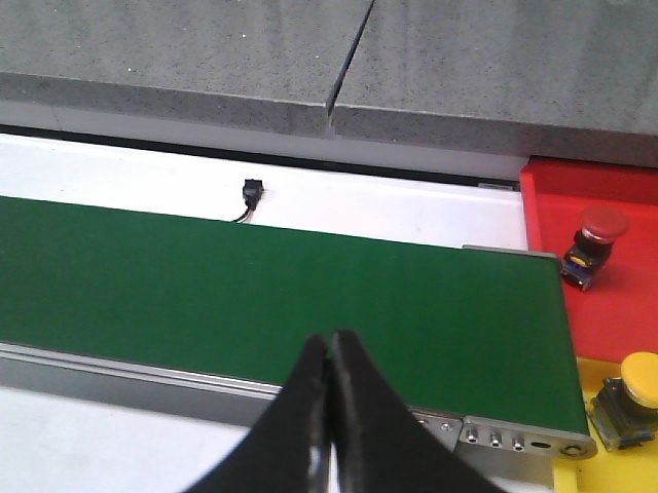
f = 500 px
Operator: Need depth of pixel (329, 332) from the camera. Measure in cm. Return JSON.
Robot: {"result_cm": 35.9}
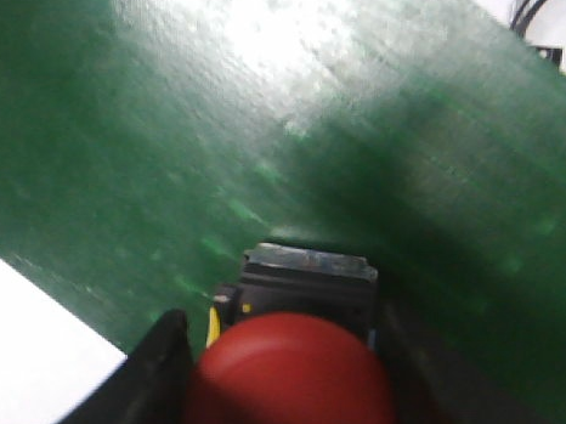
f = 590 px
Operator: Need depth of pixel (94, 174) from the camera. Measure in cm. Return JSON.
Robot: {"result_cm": 17.1}
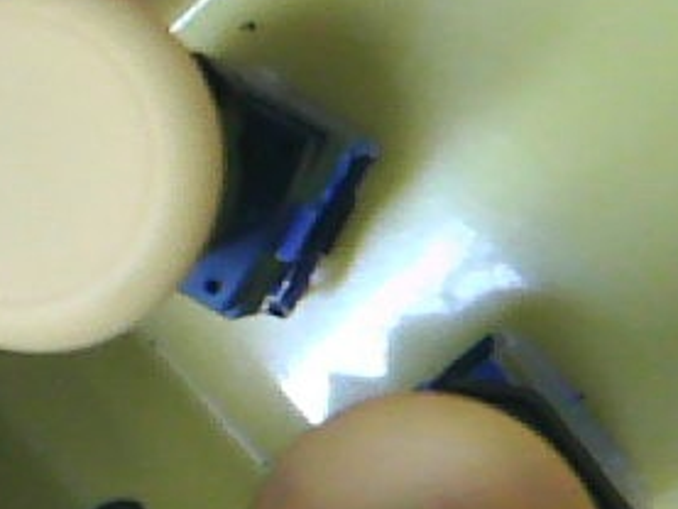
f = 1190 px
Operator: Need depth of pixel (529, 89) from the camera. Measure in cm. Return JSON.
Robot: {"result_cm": 18.3}
